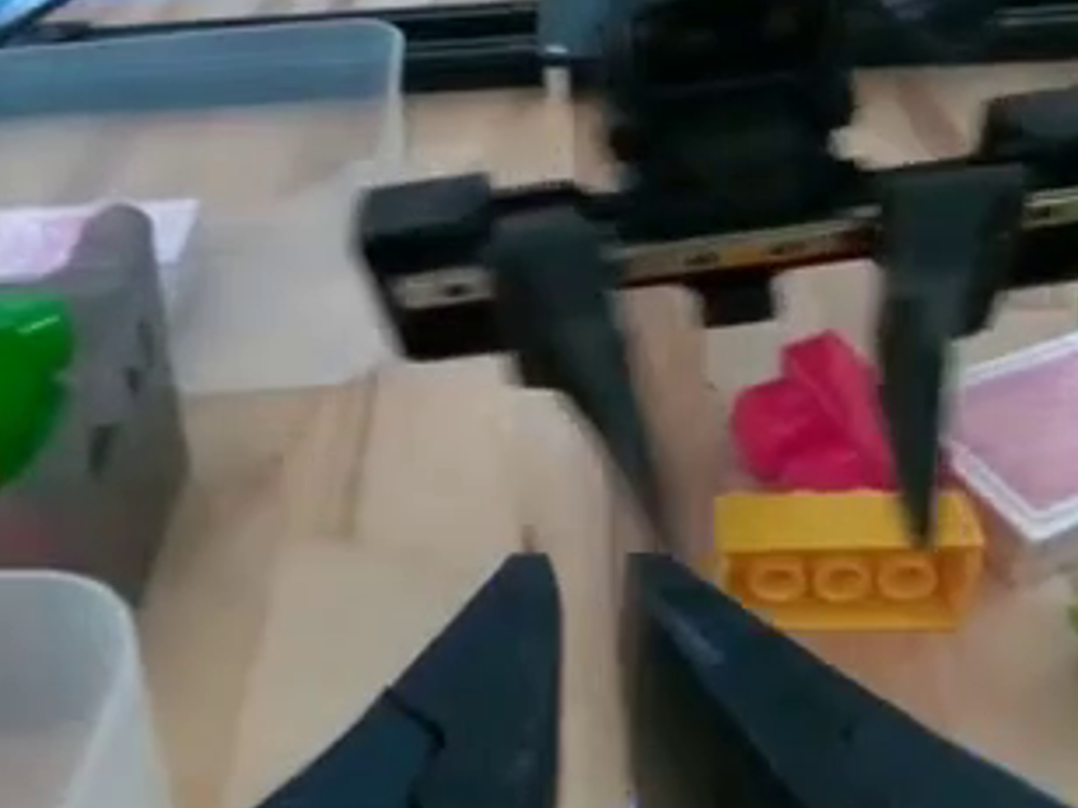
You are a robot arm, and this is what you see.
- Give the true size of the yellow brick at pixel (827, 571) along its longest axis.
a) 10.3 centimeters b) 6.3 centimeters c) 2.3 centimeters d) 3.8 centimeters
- b)
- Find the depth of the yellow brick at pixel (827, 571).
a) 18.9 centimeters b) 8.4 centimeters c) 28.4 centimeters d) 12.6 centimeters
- c)
